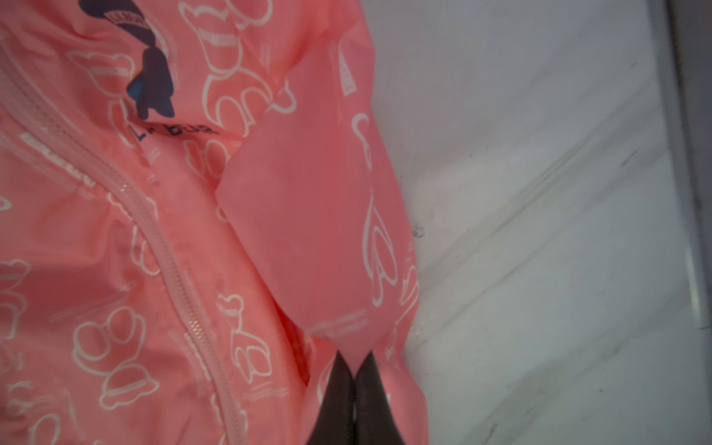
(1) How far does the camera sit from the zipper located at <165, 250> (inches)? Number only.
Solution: 7.1
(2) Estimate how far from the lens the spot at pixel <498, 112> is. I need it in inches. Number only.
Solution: 7.2
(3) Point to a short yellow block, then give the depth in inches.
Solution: No short yellow block in view
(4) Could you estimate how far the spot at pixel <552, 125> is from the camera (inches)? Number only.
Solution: 7.2
